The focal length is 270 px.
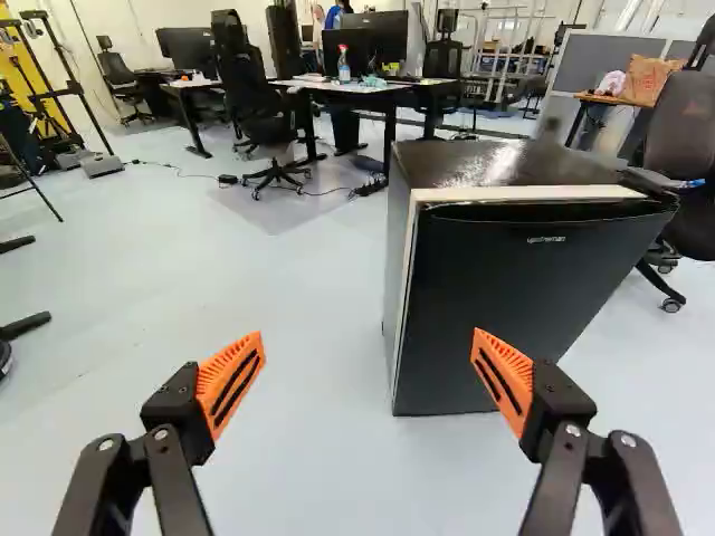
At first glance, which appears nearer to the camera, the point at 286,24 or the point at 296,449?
the point at 296,449

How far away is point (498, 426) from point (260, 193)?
246.9 cm

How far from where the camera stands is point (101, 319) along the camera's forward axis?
1.303 metres

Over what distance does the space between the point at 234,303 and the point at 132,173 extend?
2770 mm

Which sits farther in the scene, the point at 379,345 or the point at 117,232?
the point at 117,232

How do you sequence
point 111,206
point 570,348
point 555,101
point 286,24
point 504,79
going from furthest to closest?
point 504,79
point 286,24
point 555,101
point 111,206
point 570,348

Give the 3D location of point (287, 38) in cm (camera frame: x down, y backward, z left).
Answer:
(-346.0, -376.4, 116.1)

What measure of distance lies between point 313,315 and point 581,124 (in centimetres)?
347.7

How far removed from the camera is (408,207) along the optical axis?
533 mm

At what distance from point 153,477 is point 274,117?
2.499 meters

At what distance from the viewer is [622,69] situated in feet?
7.689

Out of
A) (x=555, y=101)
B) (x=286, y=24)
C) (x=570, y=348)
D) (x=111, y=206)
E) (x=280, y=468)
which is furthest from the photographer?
(x=286, y=24)

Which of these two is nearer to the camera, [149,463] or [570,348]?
[149,463]

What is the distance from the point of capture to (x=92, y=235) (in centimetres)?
193.5

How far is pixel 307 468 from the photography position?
2.704 feet

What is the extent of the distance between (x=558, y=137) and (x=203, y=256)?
381.7 cm

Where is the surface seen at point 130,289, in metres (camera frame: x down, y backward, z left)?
(0.060, -1.471, 1.330)

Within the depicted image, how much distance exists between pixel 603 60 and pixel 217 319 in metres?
3.848

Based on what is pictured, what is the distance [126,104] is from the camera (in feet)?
15.722

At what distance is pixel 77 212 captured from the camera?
87.66 inches

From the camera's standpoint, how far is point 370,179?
8.833 ft

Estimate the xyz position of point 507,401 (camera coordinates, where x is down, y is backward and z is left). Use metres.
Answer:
(0.062, -0.135, -0.071)

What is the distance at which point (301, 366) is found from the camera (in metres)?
1.093
